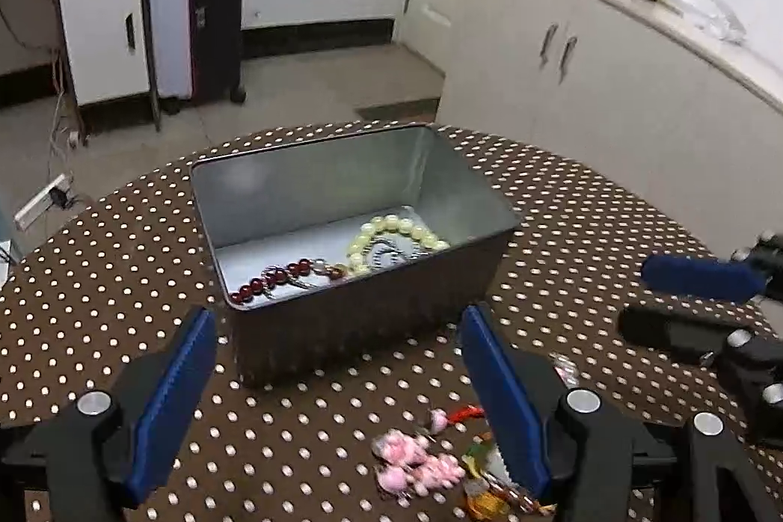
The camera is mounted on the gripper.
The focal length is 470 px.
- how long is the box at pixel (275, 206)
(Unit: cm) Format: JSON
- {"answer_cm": 16.2}
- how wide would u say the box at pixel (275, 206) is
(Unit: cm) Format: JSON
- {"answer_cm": 11.1}
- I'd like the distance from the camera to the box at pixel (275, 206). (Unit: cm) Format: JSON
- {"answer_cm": 26.5}
